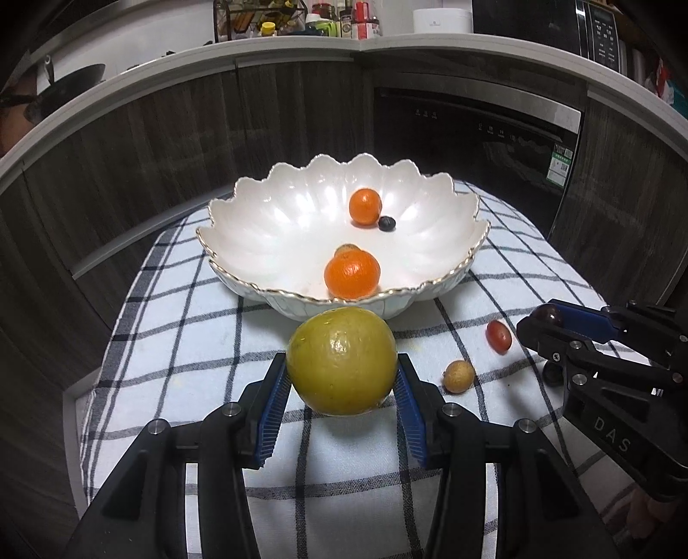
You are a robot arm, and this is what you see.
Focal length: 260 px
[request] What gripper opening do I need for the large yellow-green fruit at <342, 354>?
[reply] 44 mm
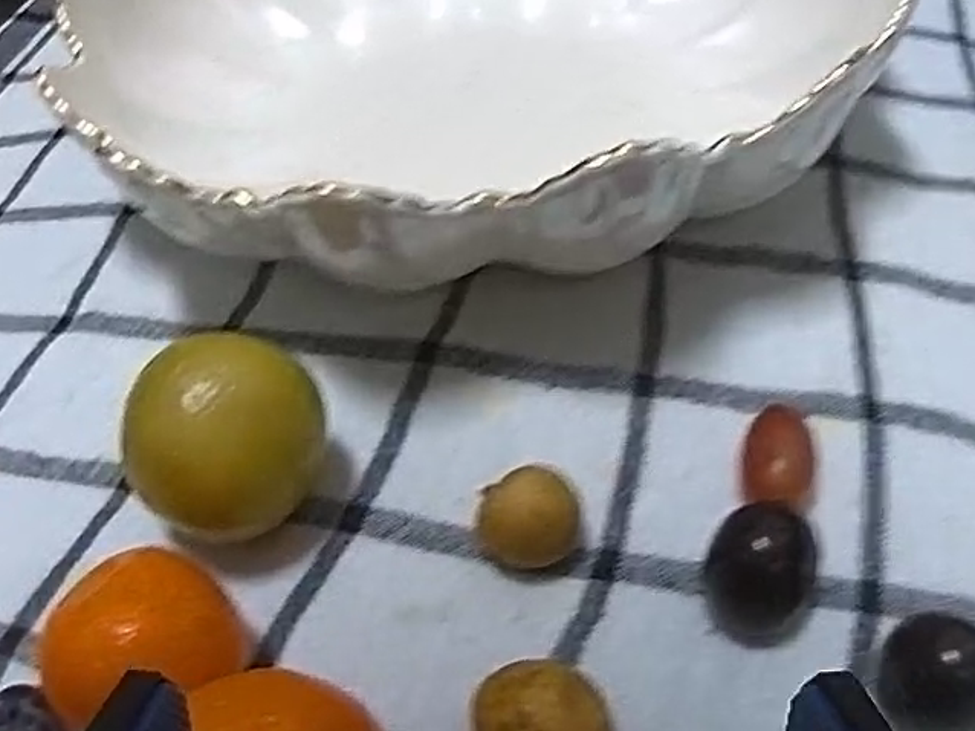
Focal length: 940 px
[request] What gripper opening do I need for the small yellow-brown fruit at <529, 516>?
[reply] 24 mm
